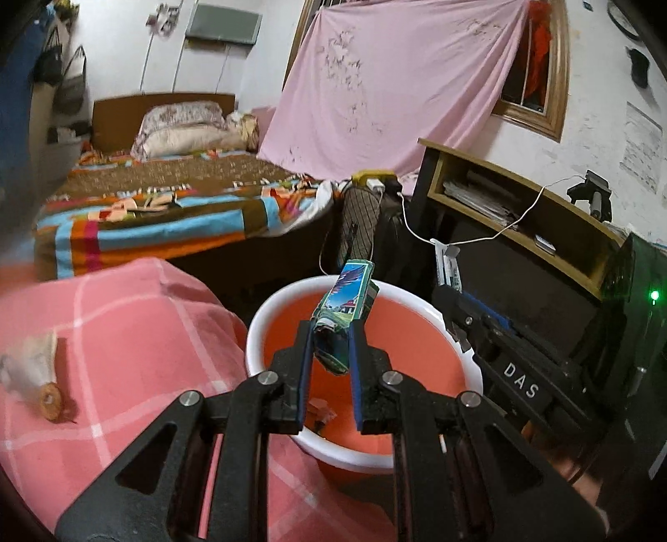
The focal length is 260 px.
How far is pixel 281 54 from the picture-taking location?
58.75 inches

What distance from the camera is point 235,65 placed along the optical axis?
186.0cm

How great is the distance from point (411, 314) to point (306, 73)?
167.2cm

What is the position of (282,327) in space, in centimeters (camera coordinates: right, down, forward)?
(-5.7, 7.6, 30.6)

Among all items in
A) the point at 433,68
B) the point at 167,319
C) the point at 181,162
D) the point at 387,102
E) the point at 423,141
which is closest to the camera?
the point at 167,319

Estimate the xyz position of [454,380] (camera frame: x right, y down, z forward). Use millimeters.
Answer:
(160, 147, 276)

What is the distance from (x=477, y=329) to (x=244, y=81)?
2790 millimetres

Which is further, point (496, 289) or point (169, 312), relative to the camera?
point (496, 289)

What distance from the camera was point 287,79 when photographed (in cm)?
150.1

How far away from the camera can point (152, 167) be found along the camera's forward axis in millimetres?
1156

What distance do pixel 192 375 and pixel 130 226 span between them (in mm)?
518

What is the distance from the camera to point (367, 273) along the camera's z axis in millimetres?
148

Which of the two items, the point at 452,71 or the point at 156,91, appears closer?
the point at 452,71

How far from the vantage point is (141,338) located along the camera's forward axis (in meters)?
0.153

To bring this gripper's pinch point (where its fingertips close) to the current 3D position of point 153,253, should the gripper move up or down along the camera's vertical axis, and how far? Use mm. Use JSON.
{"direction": "up", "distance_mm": 65}

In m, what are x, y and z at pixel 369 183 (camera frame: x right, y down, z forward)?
(0.134, -0.274, 0.812)

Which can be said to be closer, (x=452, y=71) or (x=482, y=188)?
(x=482, y=188)

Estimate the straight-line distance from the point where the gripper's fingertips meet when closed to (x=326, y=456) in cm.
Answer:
11.2

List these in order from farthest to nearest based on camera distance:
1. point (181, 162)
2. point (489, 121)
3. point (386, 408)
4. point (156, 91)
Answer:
point (156, 91), point (181, 162), point (489, 121), point (386, 408)

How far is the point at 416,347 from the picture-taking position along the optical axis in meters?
0.355

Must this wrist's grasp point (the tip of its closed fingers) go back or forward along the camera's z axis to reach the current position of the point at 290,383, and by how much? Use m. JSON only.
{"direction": "back", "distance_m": 0.055}

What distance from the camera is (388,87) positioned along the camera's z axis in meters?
0.988

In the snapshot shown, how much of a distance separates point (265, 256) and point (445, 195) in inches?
21.58

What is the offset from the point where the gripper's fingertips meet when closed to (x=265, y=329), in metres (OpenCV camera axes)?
(-0.068, 0.034, 0.136)

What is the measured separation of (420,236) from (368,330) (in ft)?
1.398

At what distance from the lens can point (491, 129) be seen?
72.2 centimetres

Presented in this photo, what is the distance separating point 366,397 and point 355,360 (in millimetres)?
19
